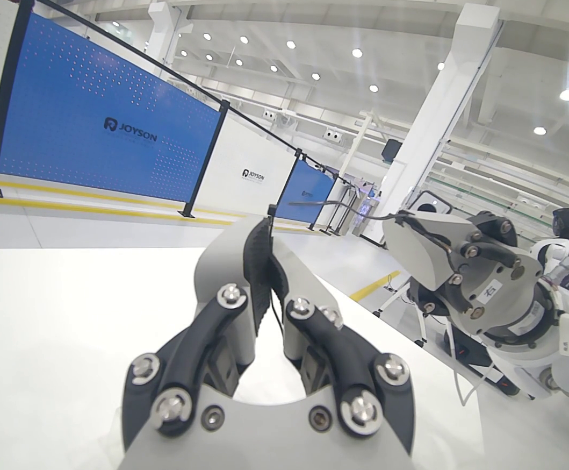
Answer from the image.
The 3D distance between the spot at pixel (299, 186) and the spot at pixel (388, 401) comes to 3.829 m.
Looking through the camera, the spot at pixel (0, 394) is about 0.162 m away.
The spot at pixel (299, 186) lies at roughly 3.814 m from the camera.
